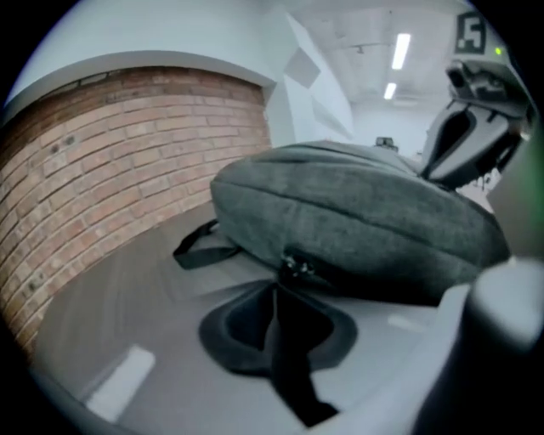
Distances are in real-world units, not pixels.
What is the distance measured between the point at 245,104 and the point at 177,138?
47.1 centimetres

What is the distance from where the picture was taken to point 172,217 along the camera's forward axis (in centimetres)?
44.6

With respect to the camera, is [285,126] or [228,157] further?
[285,126]

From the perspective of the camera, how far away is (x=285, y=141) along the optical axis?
2.558 ft

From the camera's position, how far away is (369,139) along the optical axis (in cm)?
318.2

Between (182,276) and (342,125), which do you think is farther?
(342,125)

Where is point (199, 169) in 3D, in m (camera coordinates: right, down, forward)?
(-0.326, -0.218, 0.505)

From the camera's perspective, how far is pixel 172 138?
0.385 metres

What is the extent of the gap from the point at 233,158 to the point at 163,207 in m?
0.415

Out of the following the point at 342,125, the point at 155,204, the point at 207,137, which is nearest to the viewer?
the point at 155,204

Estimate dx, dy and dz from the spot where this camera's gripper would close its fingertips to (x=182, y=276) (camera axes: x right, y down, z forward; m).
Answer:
(-0.147, 0.037, 0.053)

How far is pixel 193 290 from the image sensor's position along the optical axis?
0.140 meters

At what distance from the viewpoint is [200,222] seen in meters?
0.355

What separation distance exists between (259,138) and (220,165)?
347 millimetres

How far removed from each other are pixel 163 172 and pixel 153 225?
208mm

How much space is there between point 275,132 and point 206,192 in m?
0.621

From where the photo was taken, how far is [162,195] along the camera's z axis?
40.4 centimetres

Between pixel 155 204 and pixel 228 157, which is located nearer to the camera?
pixel 155 204

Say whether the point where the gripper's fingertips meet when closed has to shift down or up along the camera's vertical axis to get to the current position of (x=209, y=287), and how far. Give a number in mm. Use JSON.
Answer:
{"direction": "down", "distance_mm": 38}

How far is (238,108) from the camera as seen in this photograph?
0.580 meters

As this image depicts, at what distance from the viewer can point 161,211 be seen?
0.407m

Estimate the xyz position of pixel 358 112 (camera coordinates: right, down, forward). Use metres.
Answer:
(2.820, -3.485, 3.002)

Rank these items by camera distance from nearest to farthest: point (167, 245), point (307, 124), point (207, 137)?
1. point (167, 245)
2. point (207, 137)
3. point (307, 124)

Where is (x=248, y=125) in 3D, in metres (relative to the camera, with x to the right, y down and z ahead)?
(-0.143, -0.559, 0.661)

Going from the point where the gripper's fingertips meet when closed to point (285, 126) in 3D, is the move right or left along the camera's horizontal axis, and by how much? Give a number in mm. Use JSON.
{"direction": "right", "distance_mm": 75}

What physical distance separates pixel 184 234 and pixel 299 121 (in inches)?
36.62

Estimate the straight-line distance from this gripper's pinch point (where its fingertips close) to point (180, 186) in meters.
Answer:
0.550
